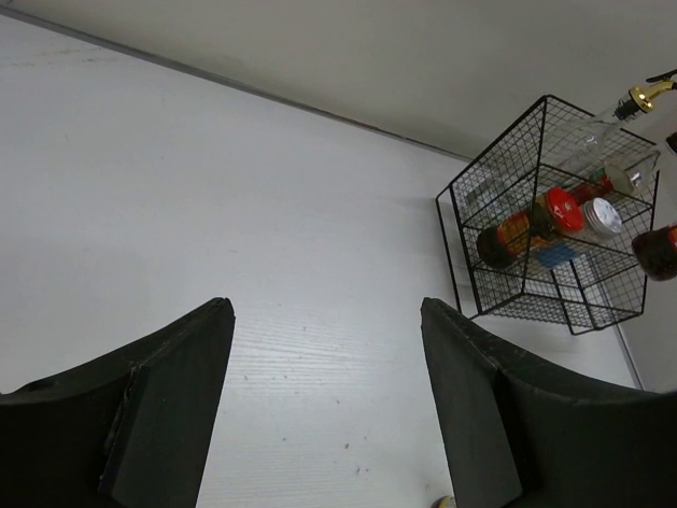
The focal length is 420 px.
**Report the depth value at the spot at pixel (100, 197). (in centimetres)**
45.0

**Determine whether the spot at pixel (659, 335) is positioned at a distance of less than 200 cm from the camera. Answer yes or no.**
Yes

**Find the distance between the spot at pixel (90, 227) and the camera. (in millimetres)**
432

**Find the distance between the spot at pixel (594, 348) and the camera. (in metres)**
0.707

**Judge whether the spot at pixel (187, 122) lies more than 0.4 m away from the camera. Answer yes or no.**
Yes

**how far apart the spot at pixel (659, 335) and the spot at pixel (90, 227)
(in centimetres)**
91.6

